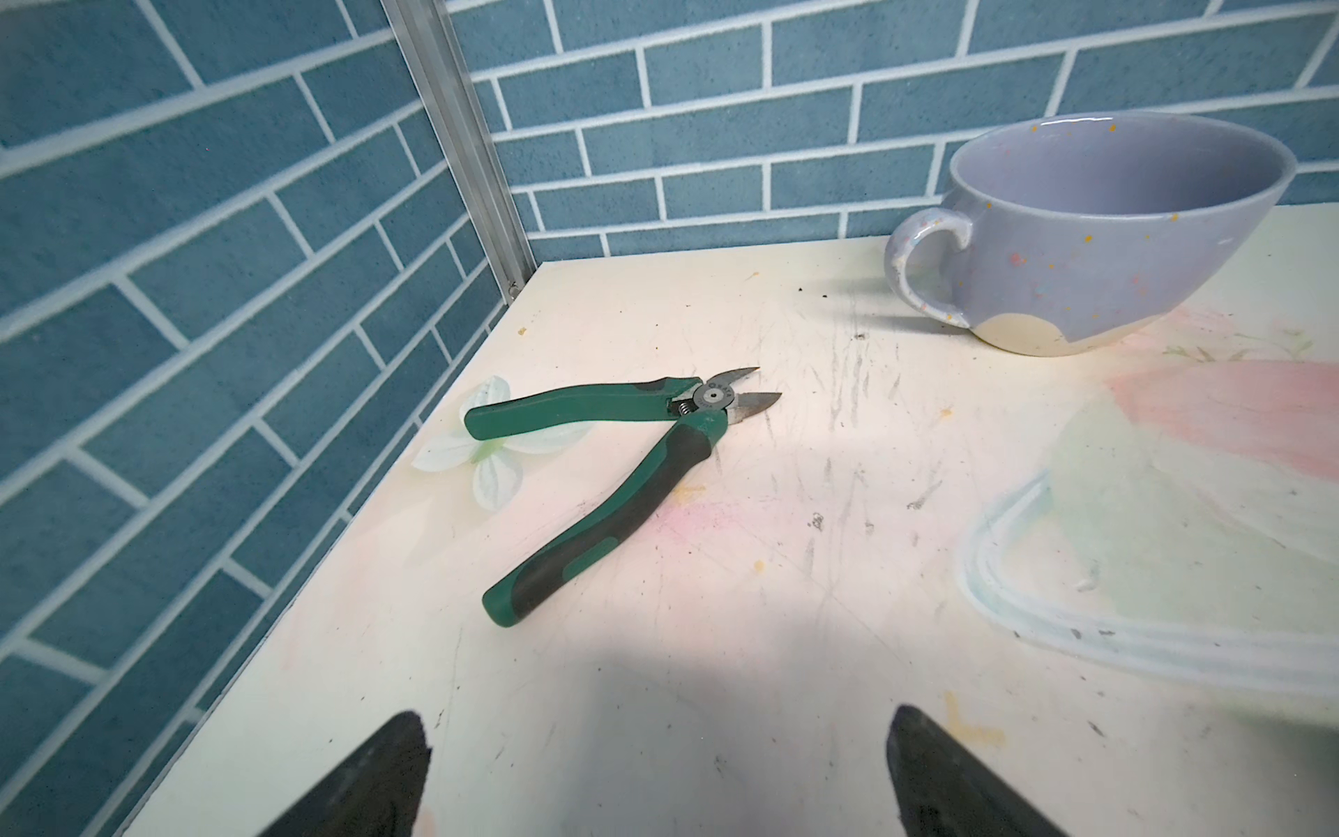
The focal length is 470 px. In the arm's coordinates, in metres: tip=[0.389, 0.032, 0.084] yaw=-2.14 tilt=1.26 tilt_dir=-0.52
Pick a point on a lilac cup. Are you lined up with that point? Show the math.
Lilac cup: pixel (1100, 233)
Spot straight below the gripper: (686, 816)
Gap right in the image ~ 0.182 m
Gap up in the image ~ 0.157 m
Image right, in the arm's axes = (cos(yaw), sin(yaw)) = (cos(-2.14), sin(-2.14)) = (-0.539, -0.842)
Image up, in the arm's axes = (-sin(yaw), cos(yaw)) = (0.842, -0.539)
Move = gap right * image right + gap up * image up = 0.182 * (-0.539, -0.842) + 0.157 * (0.842, -0.539) = (0.034, -0.238) m
Target = tip + move = (0.389, 0.032) + (0.034, -0.238) = (0.423, -0.206) m
Length of the move = sqrt(0.034**2 + (-0.238)**2) = 0.240 m
Lined up (within 0.02 m)? 0.240 >= 0.02, so no
